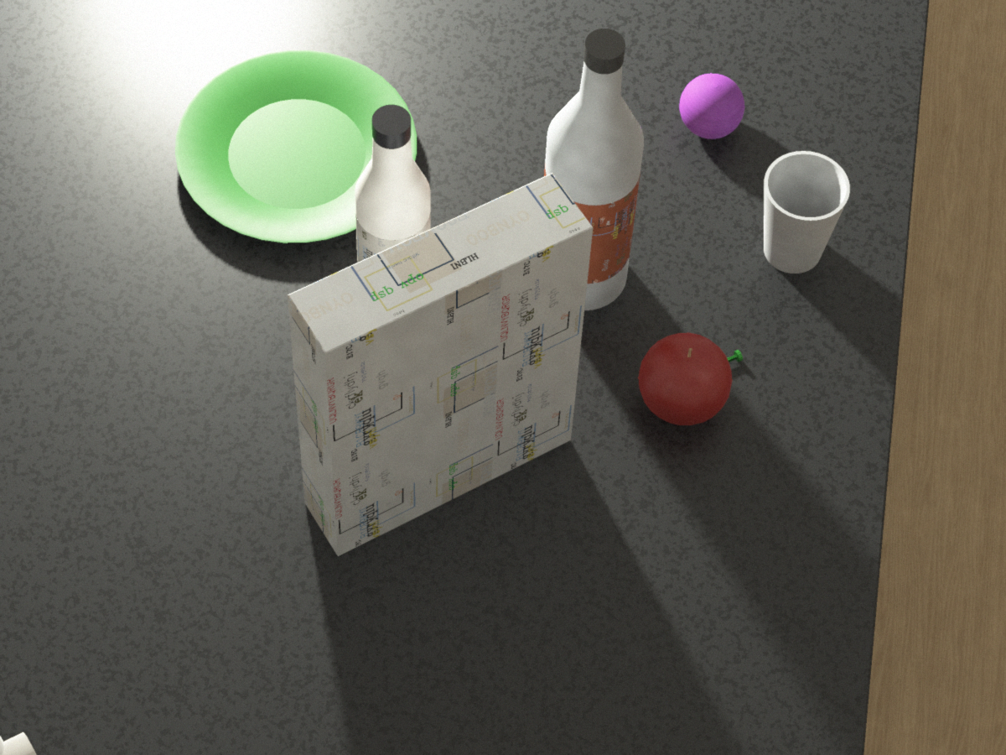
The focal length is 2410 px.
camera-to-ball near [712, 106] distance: 2.08 m
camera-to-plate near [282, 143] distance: 2.10 m
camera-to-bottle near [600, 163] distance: 1.86 m
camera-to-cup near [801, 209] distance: 2.06 m
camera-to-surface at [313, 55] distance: 2.14 m
